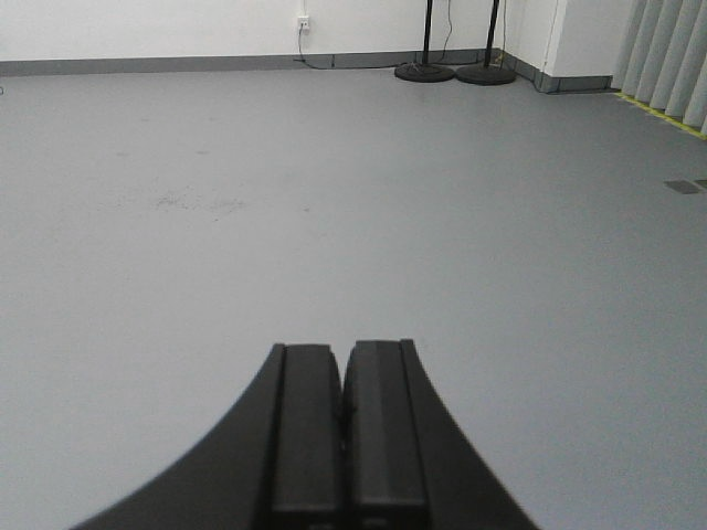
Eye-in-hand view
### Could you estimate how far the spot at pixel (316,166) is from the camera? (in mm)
2321 millimetres, roughly.

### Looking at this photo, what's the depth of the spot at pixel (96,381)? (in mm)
1280 millimetres, roughly.

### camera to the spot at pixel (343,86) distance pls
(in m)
3.304 metres.

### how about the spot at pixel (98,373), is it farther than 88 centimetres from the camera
Yep

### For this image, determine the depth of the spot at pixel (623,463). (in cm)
That's 111.4 centimetres.

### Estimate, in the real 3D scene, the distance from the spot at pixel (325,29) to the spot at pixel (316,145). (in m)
Around 1.392 metres.

